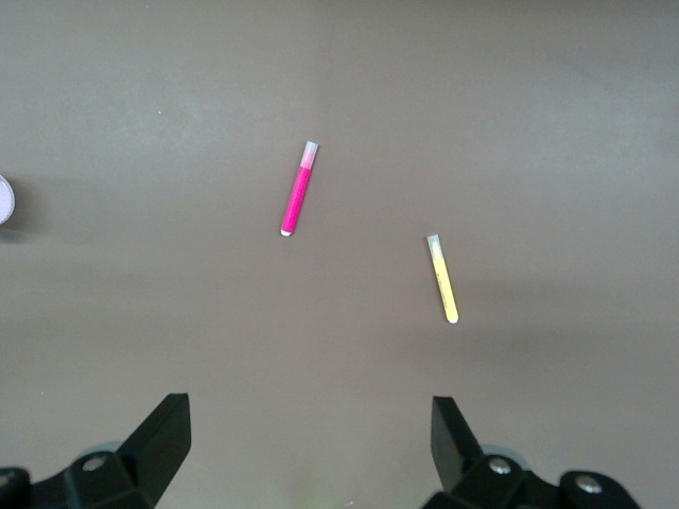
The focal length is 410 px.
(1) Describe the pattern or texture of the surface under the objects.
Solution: Plain and mostly smooth
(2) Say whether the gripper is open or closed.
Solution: It is open.
(3) Estimate depth: the surface at (538, 471). (in mm) Digits only.
Solution: 647
(4) Estimate depth: the yellow pen at (442, 278). (in mm) Digits only.
Solution: 592
(5) Are the camera and the magenta pen at (298, 190) separated by more than 300 mm? (Y/N)
Solution: Y
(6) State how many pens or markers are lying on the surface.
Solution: There are two.
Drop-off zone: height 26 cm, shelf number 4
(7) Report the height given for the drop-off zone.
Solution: The drop-off zone's height is 26 cm.
